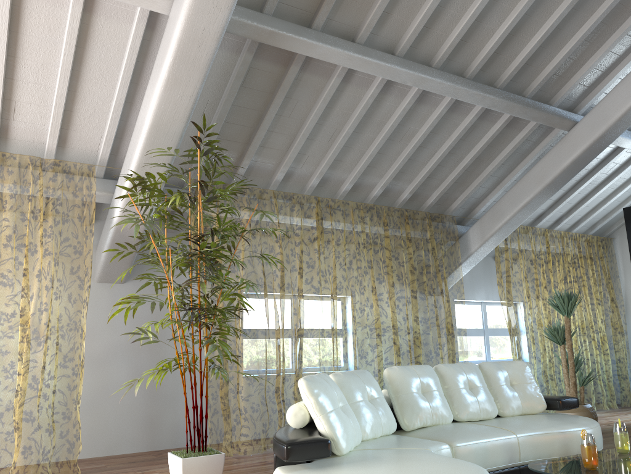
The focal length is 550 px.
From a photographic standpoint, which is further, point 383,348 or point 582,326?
point 582,326

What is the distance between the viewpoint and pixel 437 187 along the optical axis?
6.63 m

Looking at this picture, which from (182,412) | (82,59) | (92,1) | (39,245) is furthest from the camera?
(39,245)

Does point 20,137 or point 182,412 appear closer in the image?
point 20,137

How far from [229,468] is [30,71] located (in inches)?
136

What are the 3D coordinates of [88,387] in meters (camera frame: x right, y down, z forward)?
(-2.17, 1.44, 5.23)

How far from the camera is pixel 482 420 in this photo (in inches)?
158

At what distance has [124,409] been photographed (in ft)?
17.6

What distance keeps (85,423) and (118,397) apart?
355 millimetres

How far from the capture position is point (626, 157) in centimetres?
718

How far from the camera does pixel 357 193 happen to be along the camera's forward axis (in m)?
6.32

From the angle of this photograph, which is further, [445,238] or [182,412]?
[445,238]

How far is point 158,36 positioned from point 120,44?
289 millimetres

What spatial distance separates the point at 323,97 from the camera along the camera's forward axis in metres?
4.95

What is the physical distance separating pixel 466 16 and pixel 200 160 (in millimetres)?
2610

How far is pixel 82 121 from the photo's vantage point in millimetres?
4571

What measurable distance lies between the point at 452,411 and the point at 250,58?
311 centimetres

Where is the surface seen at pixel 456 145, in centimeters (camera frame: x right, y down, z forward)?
(157, -101, 609)

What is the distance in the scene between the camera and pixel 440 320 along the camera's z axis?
1141 cm

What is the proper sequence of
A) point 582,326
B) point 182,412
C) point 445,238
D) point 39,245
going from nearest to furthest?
point 182,412
point 39,245
point 445,238
point 582,326

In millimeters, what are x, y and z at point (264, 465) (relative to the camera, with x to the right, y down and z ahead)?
(-428, 1899, 4546)

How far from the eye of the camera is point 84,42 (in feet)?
13.2

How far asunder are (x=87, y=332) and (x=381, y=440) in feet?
11.0
